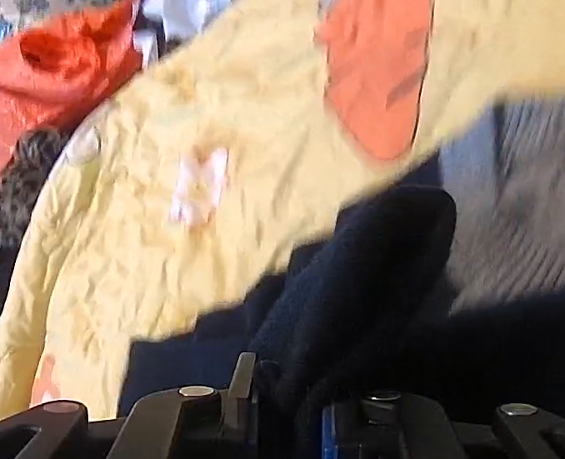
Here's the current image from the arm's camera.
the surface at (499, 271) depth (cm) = 19.5
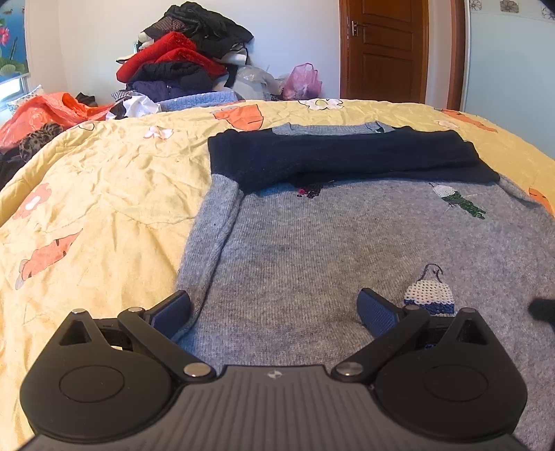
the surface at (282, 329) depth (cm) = 12.9
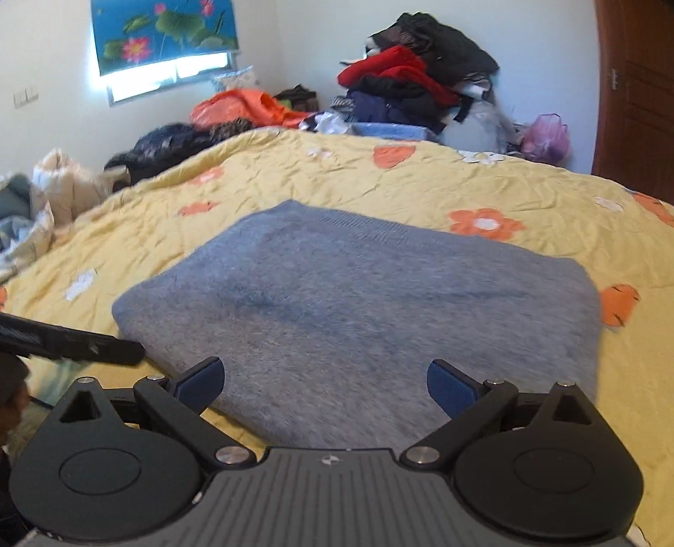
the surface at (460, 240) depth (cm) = 31.8
